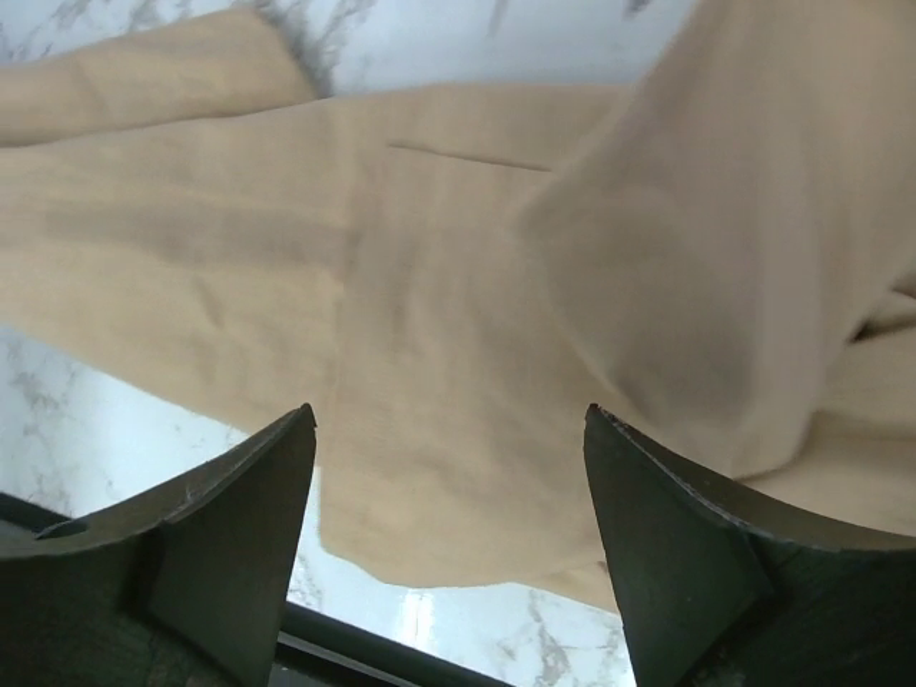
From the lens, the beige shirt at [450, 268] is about 21.7 centimetres away.
